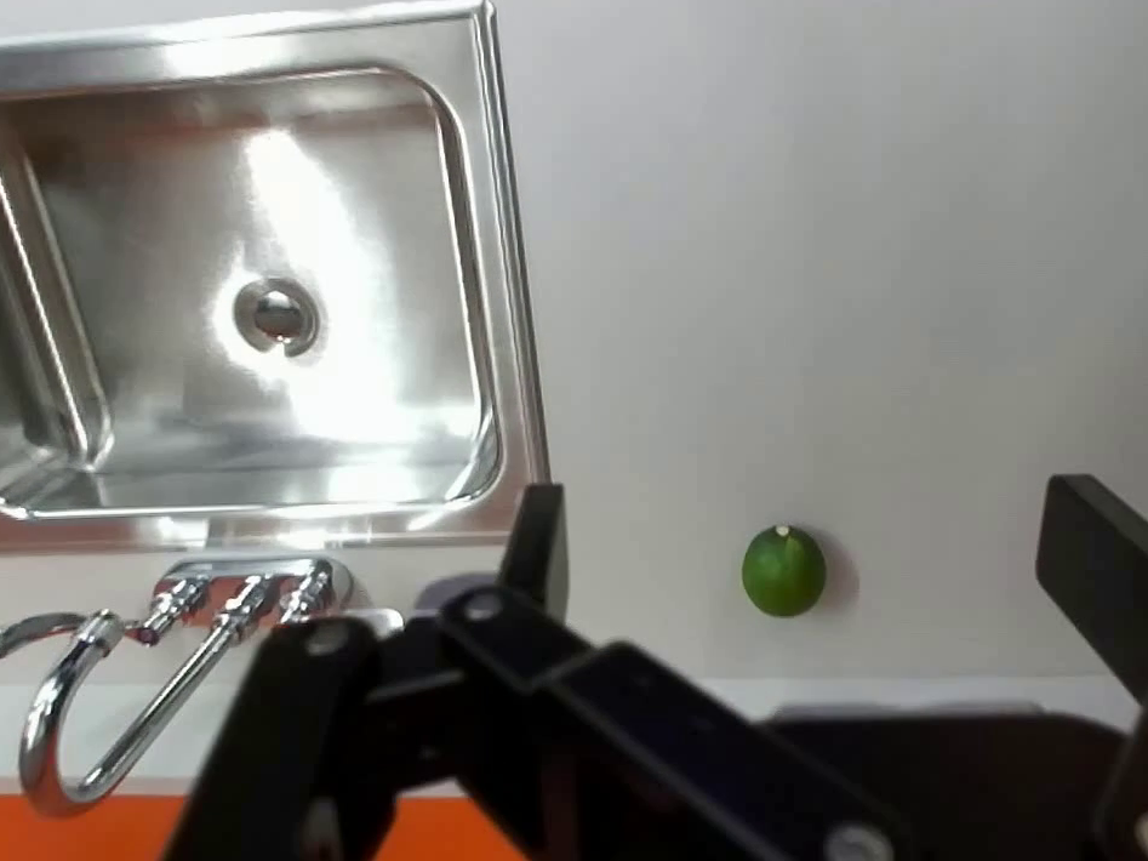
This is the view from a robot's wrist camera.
> For this image, determine the depth of the green fruit @ (x=786, y=571). I need it in centimeters. Roughly is fine.
61cm.
> Could you tell me the width of the green fruit @ (x=786, y=571), in centimeters? Roughly is fine.
6cm.
